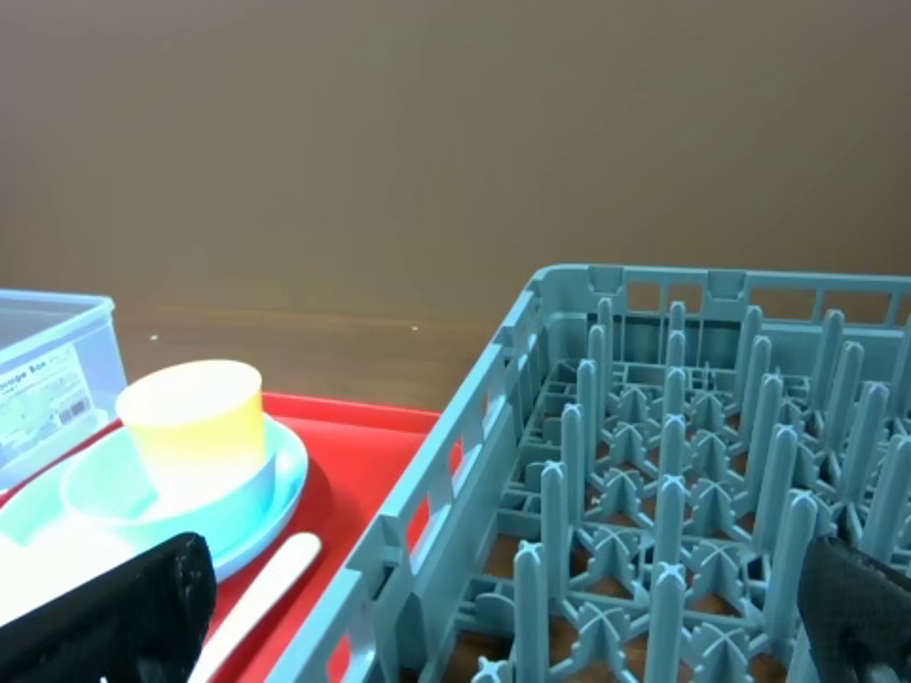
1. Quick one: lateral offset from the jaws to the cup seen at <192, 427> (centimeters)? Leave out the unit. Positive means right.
-17.3
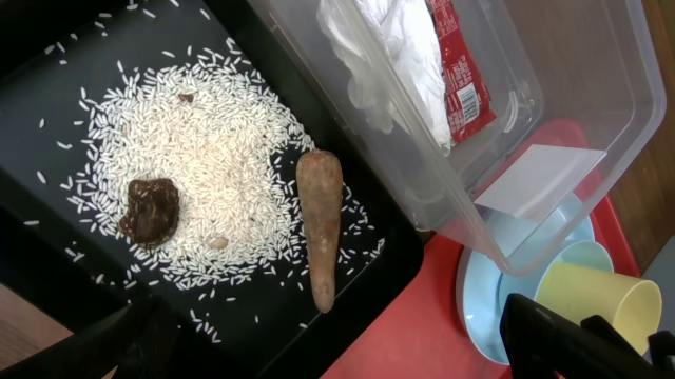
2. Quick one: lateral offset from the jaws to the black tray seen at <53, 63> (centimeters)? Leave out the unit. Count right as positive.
-16.0
